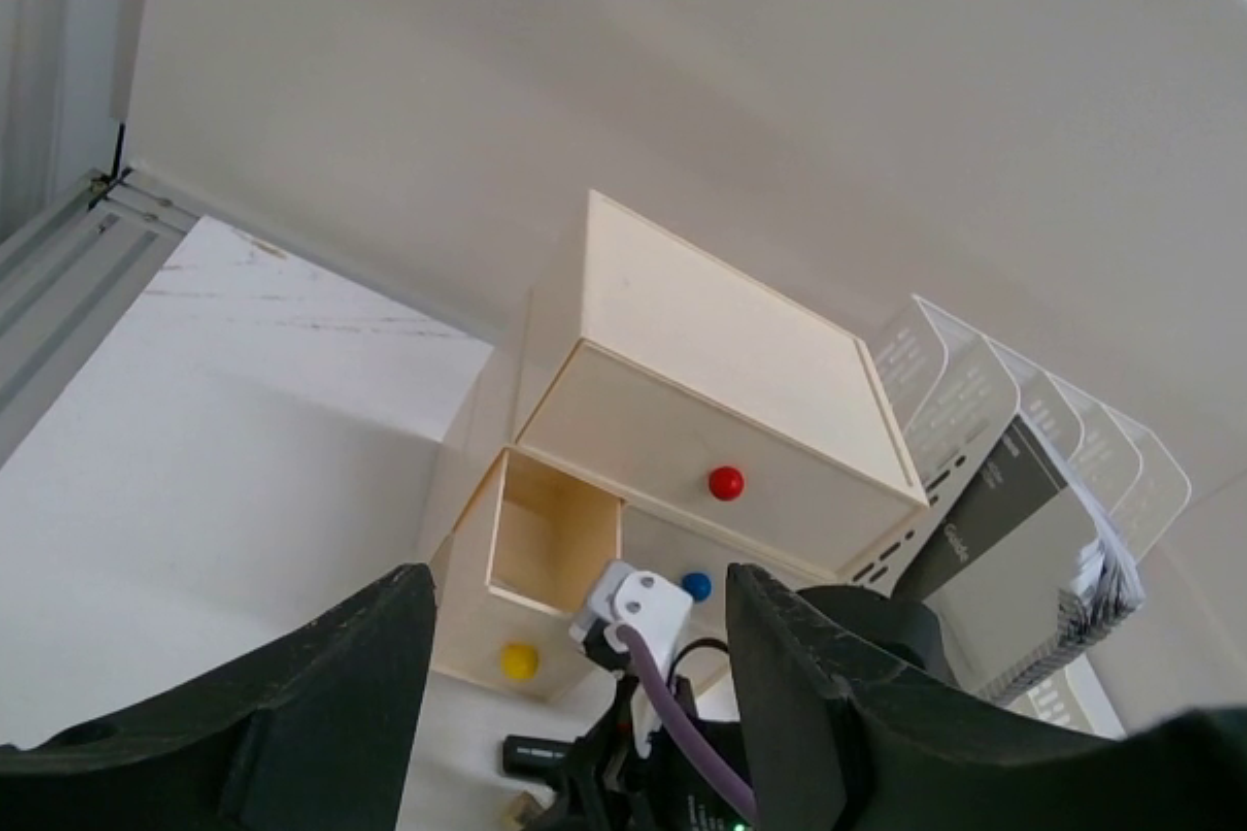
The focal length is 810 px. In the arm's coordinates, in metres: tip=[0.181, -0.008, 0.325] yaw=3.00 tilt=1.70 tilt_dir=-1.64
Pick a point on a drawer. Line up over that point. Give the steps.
Drawer: at (538, 533)
Where the gripper would land: below the image
Gap right in the image ≈ 0.084 m
Gap up in the image ≈ 0.239 m
Image right, in the arm's axes = (cos(yaw), sin(yaw)) = (cos(3.00), sin(3.00)) = (-0.990, 0.141)
Image up, in the arm's axes = (-sin(yaw), cos(yaw)) = (-0.141, -0.990)
Move = gap right * image right + gap up * image up = 0.084 * (-0.990, 0.141) + 0.239 * (-0.141, -0.990) = (-0.117, -0.225) m
Goal = tip + move = (0.181, -0.008) + (-0.117, -0.225) = (0.064, -0.233) m
Length of the move = sqrt((-0.117)^2 + (-0.225)^2) = 0.254 m
Lined up before moving (within 0.02 m)? 0.254 >= 0.02, so no
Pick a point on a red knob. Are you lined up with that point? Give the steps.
Red knob: at (726, 479)
Where the gripper would land: below the image
Gap right in the image ≈ 0.149 m
Gap up in the image ≈ 0.226 m
Image right, in the arm's axes = (cos(yaw), sin(yaw)) = (cos(3.00), sin(3.00)) = (-0.990, 0.141)
Image up, in the arm's axes = (-sin(yaw), cos(yaw)) = (-0.141, -0.990)
Move = gap right * image right + gap up * image up = 0.149 * (-0.990, 0.141) + 0.226 * (-0.141, -0.990) = (-0.179, -0.203) m
Goal = tip + move = (0.181, -0.008) + (-0.179, -0.203) = (0.002, -0.211) m
Length of the move = sqrt((-0.179)^2 + (-0.203)^2) = 0.271 m
Lined up (within 0.02 m)? 0.271 >= 0.02, so no
